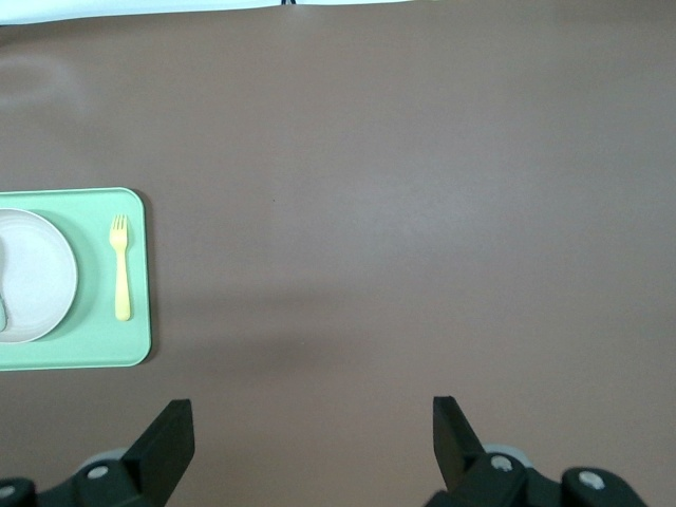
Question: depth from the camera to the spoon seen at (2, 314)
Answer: Approximately 60.7 centimeters.

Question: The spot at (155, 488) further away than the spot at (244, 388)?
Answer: no

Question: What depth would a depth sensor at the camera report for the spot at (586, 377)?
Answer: The camera is 60.2 centimeters from the spot at (586, 377).

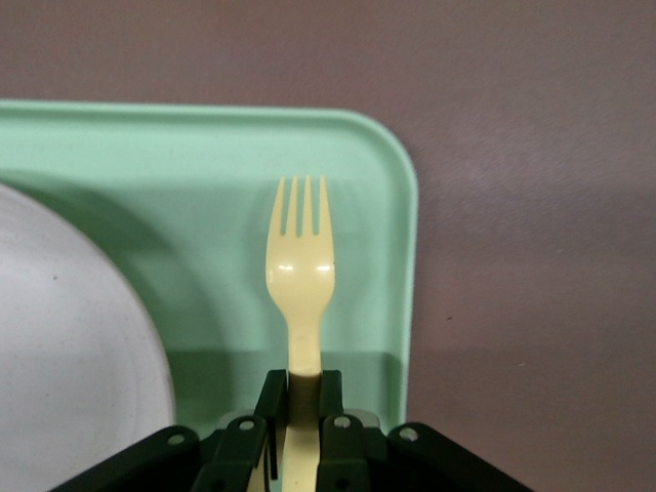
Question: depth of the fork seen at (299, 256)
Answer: Approximately 15.3 centimeters.

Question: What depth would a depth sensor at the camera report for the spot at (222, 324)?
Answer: The camera is 17.4 centimeters from the spot at (222, 324).

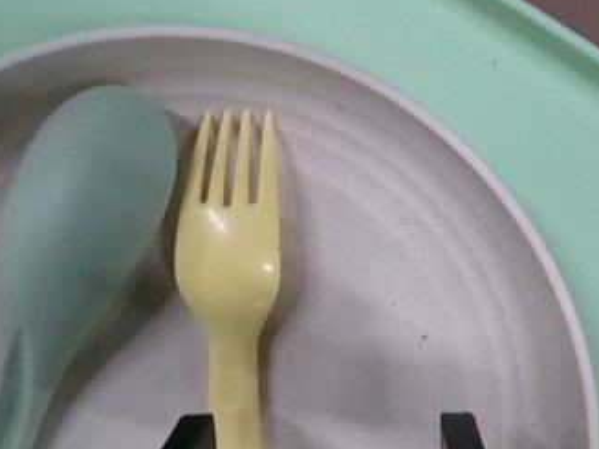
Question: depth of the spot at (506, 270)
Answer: Approximately 18.0 centimeters.

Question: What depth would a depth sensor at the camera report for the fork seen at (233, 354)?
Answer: The camera is 18.1 centimeters from the fork seen at (233, 354).

